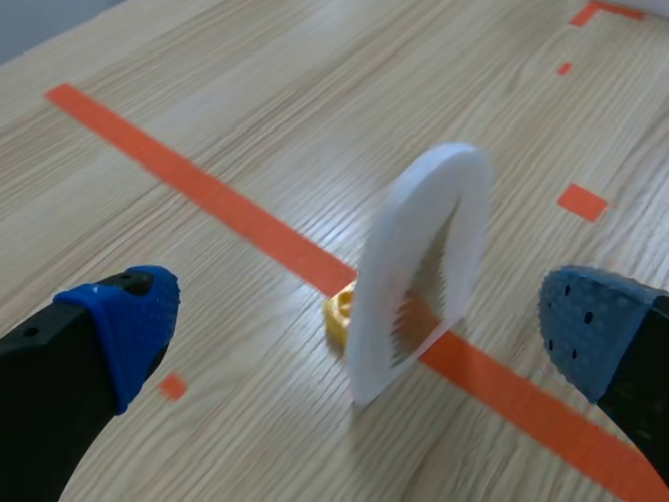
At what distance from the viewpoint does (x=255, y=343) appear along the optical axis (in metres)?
0.19

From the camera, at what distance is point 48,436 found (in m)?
0.07

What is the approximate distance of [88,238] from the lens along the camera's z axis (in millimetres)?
232

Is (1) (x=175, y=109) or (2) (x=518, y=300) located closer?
(2) (x=518, y=300)

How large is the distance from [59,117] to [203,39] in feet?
0.39

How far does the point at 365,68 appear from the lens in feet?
1.02

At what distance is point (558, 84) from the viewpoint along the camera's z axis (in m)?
0.29

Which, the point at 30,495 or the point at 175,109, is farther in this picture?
the point at 175,109

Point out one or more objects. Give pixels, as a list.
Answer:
- card (423,260)
- small yellow brick (341,315)

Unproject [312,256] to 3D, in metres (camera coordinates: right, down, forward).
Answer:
(-0.011, 0.003, 0.221)

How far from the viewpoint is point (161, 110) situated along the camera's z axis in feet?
0.96

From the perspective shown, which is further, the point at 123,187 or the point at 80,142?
the point at 80,142

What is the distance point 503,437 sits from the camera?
16.9 cm

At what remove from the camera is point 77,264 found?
222 millimetres

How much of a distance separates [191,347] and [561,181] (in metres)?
0.20

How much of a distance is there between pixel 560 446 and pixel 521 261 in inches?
3.28

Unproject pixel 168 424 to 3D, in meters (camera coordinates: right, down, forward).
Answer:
(-0.065, 0.069, 0.175)

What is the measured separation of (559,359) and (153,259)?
18.5cm
